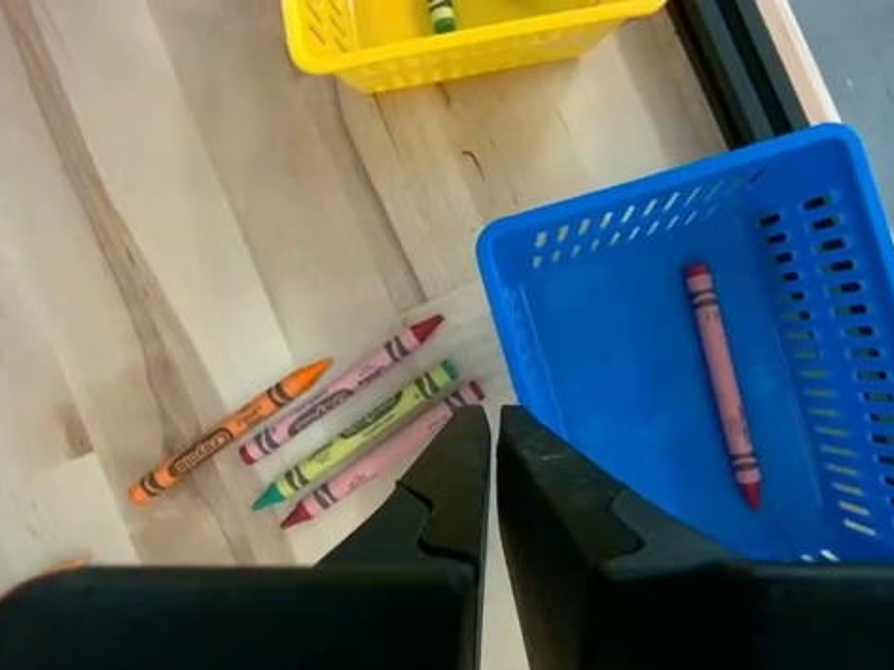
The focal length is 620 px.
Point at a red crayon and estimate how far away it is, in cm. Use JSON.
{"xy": [747, 474], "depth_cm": 22.1}
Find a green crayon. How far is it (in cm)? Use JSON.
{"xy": [377, 424], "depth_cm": 23.1}
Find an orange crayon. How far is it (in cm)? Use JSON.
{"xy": [292, 387], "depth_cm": 23.4}
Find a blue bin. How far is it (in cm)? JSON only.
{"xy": [769, 211], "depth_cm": 21.1}
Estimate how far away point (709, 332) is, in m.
0.222
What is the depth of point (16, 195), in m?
0.244
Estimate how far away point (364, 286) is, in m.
0.237
